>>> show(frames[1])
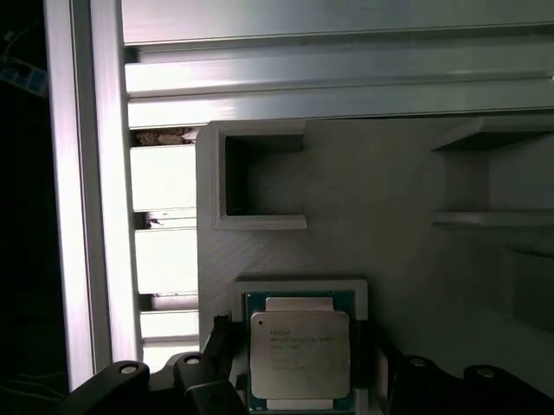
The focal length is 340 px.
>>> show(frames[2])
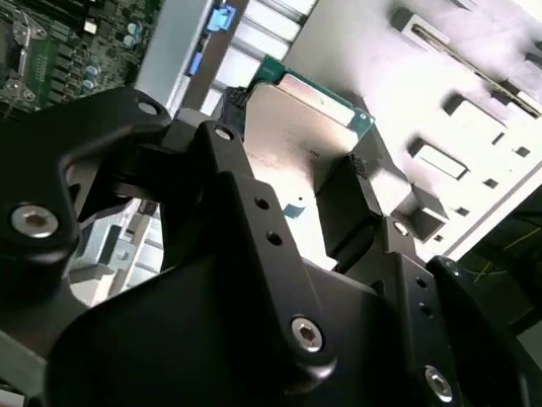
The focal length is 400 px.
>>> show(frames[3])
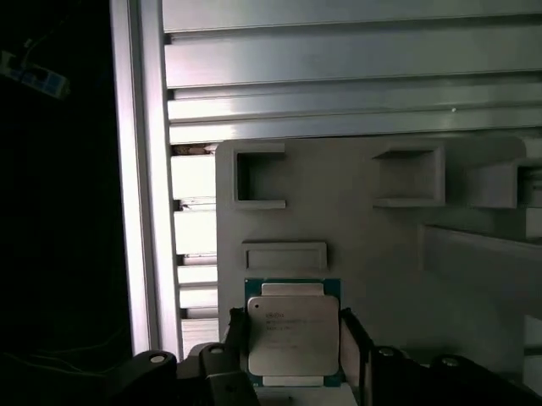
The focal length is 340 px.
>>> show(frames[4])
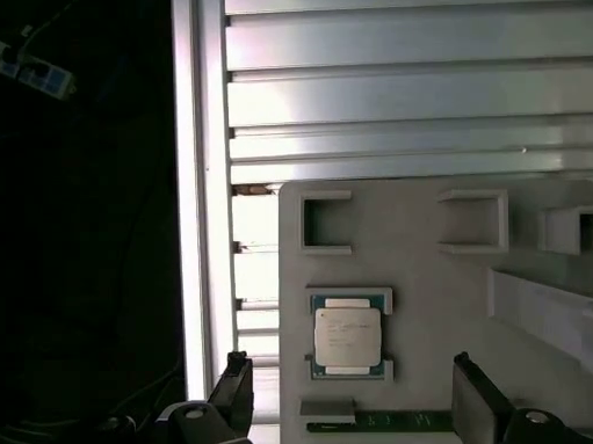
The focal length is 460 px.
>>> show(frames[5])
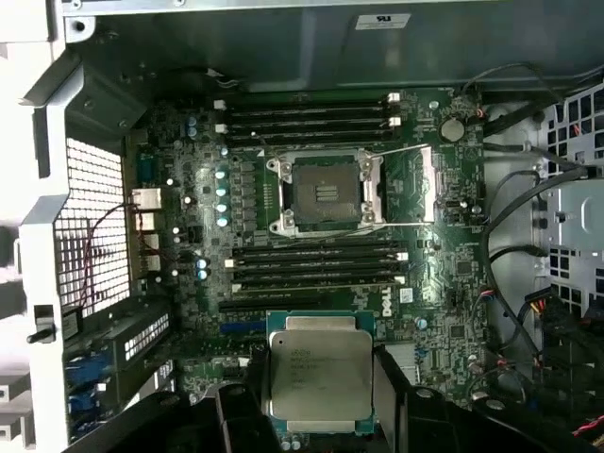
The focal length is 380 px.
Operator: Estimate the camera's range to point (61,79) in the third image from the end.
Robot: Point (61,79) in the third image from the end appears at a camera distance of 104.2 cm.
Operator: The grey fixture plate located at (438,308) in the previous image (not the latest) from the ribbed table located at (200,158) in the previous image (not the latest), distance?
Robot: In the real scene, the grey fixture plate located at (438,308) in the previous image (not the latest) and the ribbed table located at (200,158) in the previous image (not the latest) are separated by 19.4 cm, point to point.
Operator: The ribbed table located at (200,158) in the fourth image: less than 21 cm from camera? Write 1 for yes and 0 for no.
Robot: 0
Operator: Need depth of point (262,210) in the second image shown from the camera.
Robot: The range from the camera to point (262,210) in the second image shown is 8.9 cm.
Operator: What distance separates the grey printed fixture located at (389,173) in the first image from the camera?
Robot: From the lens, the grey printed fixture located at (389,173) in the first image is about 15.7 cm away.
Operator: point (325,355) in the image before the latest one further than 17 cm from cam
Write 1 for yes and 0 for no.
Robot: 1
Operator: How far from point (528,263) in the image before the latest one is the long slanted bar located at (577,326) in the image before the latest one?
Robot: Point (528,263) in the image before the latest one lies at a distance from the long slanted bar located at (577,326) in the image before the latest one of about 12.9 cm.
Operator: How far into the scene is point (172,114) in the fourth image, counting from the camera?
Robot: The camera sees point (172,114) in the fourth image at a depth of 115.1 cm.
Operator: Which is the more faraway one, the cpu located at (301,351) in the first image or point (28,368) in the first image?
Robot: Ranking the cpu located at (301,351) in the first image and point (28,368) in the first image by depth, the farther comes out as point (28,368) in the first image.
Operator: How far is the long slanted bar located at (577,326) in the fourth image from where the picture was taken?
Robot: The long slanted bar located at (577,326) in the fourth image has a depth from the camera of 18.4 cm.
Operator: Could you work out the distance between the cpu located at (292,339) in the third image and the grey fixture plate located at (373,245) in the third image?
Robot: The cpu located at (292,339) in the third image and the grey fixture plate located at (373,245) in the third image are 10.9 cm apart.
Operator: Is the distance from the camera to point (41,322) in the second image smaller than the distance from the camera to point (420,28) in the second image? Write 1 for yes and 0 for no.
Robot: 1
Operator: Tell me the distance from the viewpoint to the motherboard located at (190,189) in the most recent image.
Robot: The camera sees the motherboard located at (190,189) in the most recent image at a depth of 33.1 cm.
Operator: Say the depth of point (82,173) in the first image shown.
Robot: By my estimate, point (82,173) in the first image shown is 16.5 cm from the camera.
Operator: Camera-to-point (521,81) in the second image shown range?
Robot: The camera is separated from point (521,81) in the second image shown by 34.2 cm.
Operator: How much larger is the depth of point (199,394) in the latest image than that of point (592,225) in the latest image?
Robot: The depth of point (199,394) in the latest image exceeds that of point (592,225) in the latest image by 5.5 cm.
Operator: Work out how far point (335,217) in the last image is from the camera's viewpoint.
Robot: The distance from the camera to point (335,217) in the last image is 33.1 cm.
